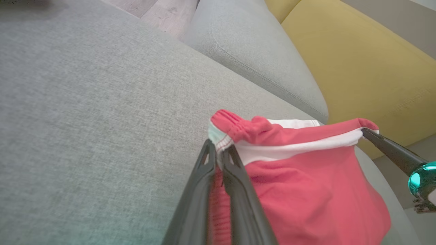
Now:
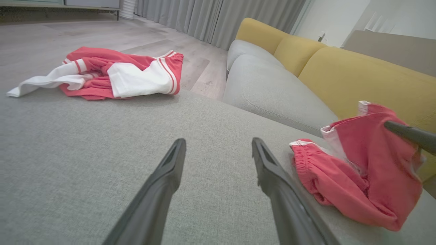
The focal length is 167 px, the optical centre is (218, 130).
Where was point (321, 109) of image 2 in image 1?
[301, 70]
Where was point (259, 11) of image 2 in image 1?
out of view
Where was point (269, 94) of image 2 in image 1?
[247, 37]
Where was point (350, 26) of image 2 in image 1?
out of view
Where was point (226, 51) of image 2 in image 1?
out of view
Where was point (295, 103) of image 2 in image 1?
[276, 56]
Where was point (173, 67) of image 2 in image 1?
out of view
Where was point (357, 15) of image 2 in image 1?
out of view
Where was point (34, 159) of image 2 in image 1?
out of view
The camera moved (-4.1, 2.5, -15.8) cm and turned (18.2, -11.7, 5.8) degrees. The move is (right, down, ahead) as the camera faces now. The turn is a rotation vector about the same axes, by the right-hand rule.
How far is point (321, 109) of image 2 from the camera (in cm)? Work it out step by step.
In image 1: (301, 70)
Lens distortion: small
With the camera's turn undone = (301, 70) rotated by (-18.2, 11.7, -5.8) degrees = (336, 112)
Disparity in x = 336 − 321 = 15 px
Pixels from centre = 336 − 218 = 118 px
Depth = (focal length × move right − pixels from centre × move ahead) / disparity = (167 × (-4.1) − 118 × (-15.8)) / 15 = (-684.7 − (-1864.4)) / 15 = 1179.7 / 15 = 78.6 cm
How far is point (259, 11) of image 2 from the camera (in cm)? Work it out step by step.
In image 1: out of view, so can't triangulate
Depth by eye ≈ 305.9 cm
